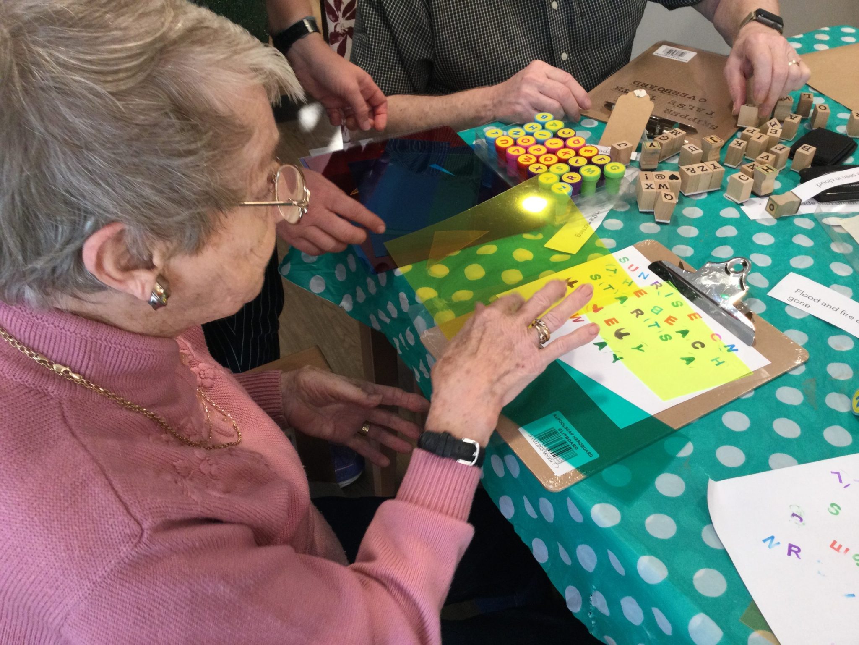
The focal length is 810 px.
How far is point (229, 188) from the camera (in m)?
0.58
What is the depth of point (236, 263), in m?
0.63
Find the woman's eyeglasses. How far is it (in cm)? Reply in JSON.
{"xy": [288, 193], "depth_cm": 66.4}
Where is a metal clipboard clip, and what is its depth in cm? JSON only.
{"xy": [714, 292], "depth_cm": 79.7}
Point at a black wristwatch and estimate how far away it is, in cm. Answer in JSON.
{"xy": [452, 447], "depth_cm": 70.1}
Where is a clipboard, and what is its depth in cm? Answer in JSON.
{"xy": [679, 412], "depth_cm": 70.4}
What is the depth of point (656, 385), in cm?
72.3
